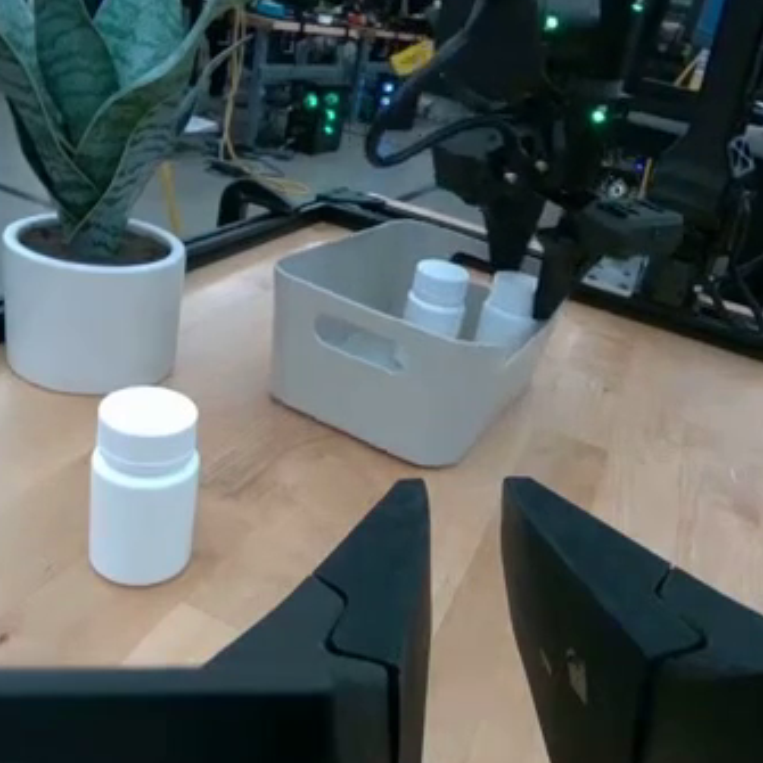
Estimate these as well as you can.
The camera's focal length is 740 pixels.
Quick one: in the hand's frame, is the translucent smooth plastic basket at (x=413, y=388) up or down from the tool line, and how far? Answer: down 8.0 cm
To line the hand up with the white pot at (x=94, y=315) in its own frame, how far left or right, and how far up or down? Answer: left 16.3 cm, then down 4.6 cm
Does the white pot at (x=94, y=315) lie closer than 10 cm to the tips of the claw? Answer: no
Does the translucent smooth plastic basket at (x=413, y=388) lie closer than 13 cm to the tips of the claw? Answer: no
